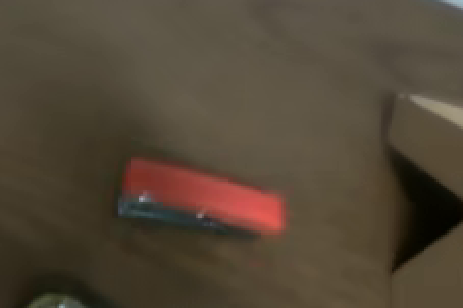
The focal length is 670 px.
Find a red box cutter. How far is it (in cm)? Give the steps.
Position in the image: (172, 194)
Opposite edges: (124, 185), (283, 212)
Span in the image = sqrt((283 - 124)^2 + (212 - 185)^2) = 161 px
Actual span ≈ 10.0 cm
Distance = focal length * actual span / span in the image = 670 * 10.0 / 161 = 41.6 cm
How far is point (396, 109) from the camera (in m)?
0.498
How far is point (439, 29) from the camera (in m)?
0.611
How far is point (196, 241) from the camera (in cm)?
41.2
